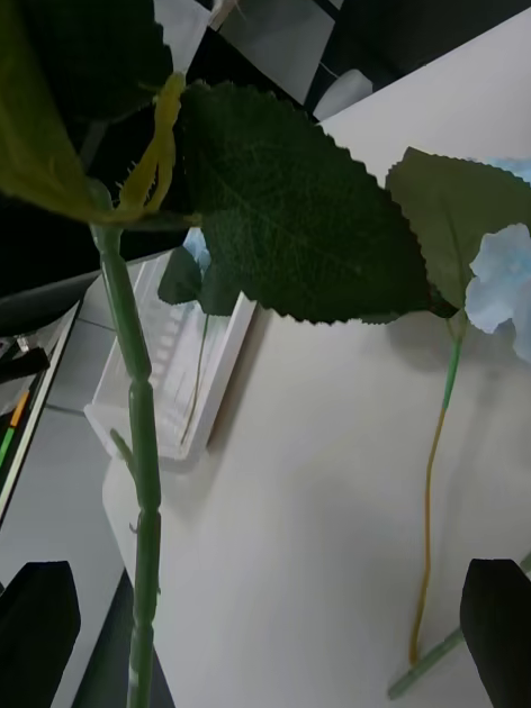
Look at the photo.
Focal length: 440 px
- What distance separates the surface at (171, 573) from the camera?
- About 558 mm from the camera.
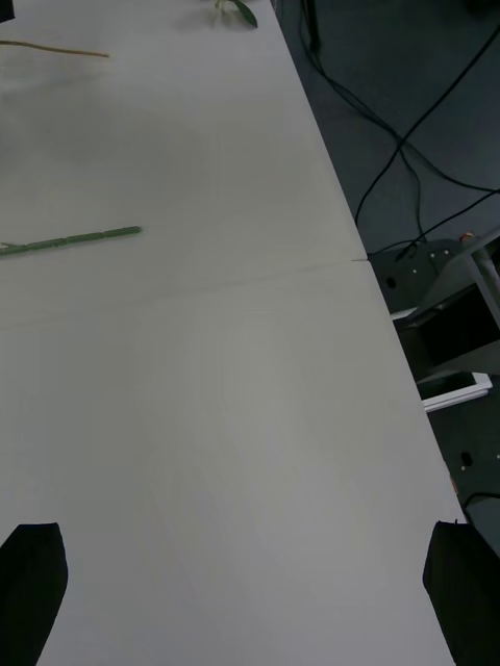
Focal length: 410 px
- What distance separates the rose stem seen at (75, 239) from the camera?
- About 356 mm from the camera.
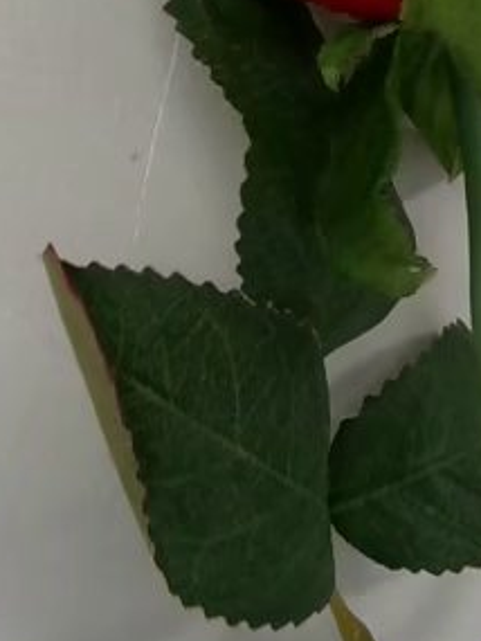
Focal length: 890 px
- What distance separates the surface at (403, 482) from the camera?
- About 122 mm from the camera.
